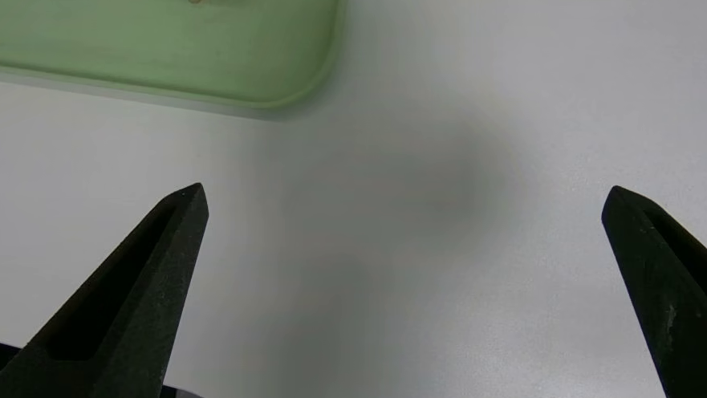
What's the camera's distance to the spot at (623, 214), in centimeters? 10.9
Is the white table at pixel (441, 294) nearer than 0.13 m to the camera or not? no
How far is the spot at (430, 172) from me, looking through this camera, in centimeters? 24.2
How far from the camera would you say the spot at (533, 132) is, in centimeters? 23.4
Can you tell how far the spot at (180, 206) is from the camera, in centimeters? 10.7
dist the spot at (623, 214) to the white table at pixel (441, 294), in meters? 0.138
